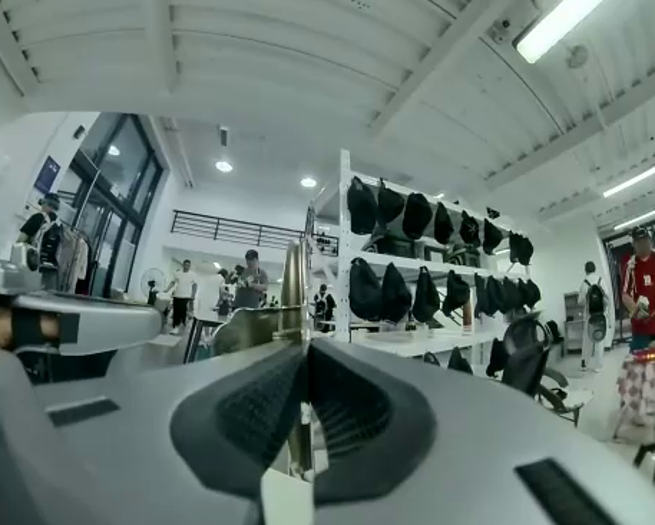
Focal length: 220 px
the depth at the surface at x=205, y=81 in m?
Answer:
Approximately 1.307 m.
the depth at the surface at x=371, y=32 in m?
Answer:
Approximately 0.989 m.
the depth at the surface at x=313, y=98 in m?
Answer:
Approximately 1.587 m.
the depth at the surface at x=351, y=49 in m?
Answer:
Approximately 1.130 m.
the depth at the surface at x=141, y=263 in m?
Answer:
Approximately 4.528 m.
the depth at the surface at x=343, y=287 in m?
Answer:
Approximately 0.916 m.
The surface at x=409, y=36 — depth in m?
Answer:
0.992 m, roughly.
